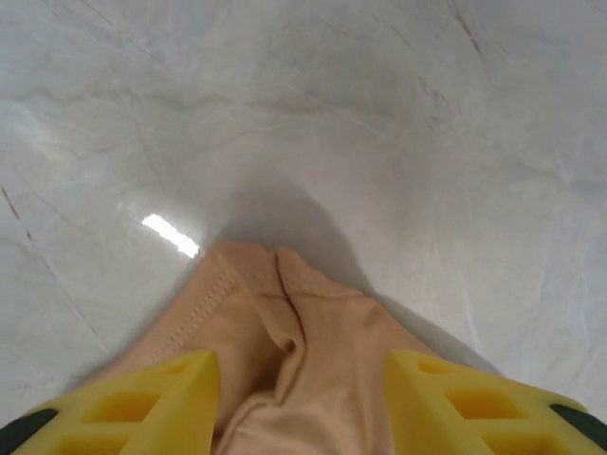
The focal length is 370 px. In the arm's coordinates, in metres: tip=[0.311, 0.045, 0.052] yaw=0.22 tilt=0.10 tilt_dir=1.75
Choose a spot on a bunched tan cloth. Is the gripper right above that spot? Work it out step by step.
Bunched tan cloth: at (303, 332)
Going straight down, the gripper lands at: (300, 339)
Offset right in the picture ~ 0.001 m
Offset up in the picture ~ 0.001 m
Picture right, in the arm's axes = (cos(yaw), sin(yaw)) = (cos(0.22), sin(0.22)) = (0.976, 0.218)
Picture up, in the arm's axes = (-sin(yaw), cos(yaw)) = (-0.218, 0.976)
Move = offset right * picture right + offset up * picture up = 0.001 * (0.976, 0.218) + 0.001 * (-0.218, 0.976) = (0.001, 0.001) m
New position = tip + move = (0.311, 0.045) + (0.001, 0.001) = (0.312, 0.046) m
Distance to move = sqrt(0.001**2 + 0.001**2) = 0.001 m
Lined up (within 0.02 m)? 0.001 < 0.02, so yes
